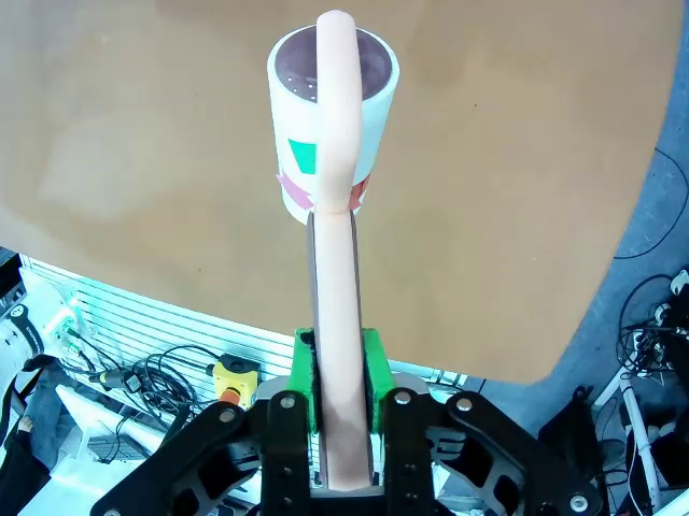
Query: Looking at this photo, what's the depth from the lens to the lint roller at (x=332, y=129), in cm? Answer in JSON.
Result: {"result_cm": 11.8}
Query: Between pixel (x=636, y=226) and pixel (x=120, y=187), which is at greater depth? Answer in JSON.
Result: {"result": "pixel (x=636, y=226)"}
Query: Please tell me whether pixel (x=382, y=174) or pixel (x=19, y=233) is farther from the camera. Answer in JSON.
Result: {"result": "pixel (x=19, y=233)"}
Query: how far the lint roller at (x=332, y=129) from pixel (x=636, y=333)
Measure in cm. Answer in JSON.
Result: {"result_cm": 175.5}
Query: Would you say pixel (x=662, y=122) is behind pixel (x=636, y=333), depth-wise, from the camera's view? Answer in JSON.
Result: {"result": false}
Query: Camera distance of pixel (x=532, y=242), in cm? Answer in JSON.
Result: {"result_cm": 38.1}
